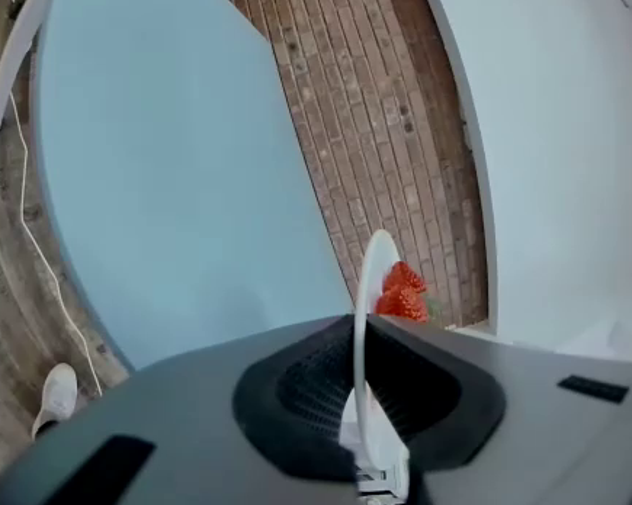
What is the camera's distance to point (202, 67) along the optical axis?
0.318 metres

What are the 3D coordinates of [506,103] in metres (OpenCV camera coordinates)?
(0.636, -0.493, 0.456)

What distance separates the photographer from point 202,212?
319 millimetres

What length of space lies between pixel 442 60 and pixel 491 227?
692 millimetres

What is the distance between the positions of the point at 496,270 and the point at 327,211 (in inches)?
29.54

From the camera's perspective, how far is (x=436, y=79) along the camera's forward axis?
1.886 feet

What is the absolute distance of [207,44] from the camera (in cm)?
32.0

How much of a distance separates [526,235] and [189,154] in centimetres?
108.1

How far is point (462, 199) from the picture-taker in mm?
746

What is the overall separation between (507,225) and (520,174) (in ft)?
0.668

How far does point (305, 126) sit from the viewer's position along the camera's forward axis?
76.0cm

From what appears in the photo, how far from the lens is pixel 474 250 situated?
82.4 cm

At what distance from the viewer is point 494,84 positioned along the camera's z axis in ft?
1.443

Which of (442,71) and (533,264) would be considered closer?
(442,71)

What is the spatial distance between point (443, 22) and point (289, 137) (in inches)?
27.80

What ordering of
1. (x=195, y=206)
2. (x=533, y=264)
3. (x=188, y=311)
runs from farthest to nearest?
(x=533, y=264), (x=195, y=206), (x=188, y=311)

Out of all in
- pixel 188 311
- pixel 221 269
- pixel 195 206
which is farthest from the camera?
pixel 221 269

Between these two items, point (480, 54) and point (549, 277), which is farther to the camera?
point (549, 277)

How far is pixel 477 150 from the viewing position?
1.937 ft

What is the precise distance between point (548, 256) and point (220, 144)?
1229 millimetres

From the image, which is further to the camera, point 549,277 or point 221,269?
point 549,277

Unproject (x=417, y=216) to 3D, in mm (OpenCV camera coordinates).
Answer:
(411, -138, 817)

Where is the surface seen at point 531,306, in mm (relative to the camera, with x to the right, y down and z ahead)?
(989, 316, 747)
